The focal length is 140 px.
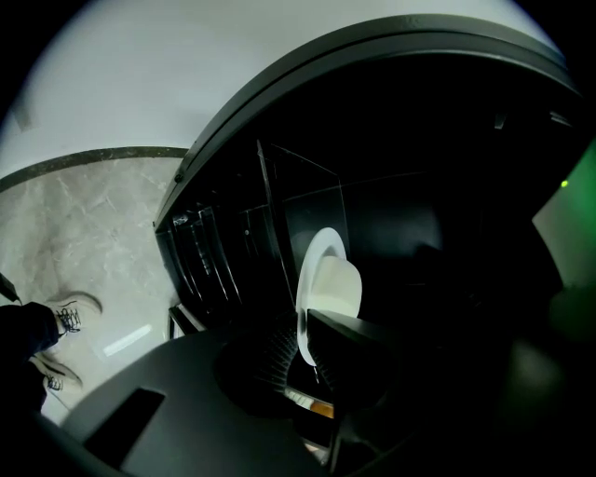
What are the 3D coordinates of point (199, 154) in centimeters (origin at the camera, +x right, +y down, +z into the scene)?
(-9.0, -7.8, 10.0)

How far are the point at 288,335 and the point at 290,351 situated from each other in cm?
1.6

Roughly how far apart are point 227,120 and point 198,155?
0.170ft

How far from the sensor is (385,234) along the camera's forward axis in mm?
293

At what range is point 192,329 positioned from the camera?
0.324 meters

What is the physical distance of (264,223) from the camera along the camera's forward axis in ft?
1.564

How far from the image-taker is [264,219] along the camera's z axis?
0.472m

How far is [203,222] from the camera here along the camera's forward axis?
285 mm

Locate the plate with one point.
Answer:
(310, 265)

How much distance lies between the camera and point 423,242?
0.251 meters

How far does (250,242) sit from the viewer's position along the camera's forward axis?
532 mm

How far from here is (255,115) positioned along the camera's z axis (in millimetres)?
64

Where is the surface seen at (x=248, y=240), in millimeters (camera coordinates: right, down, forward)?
(-200, 2, 532)
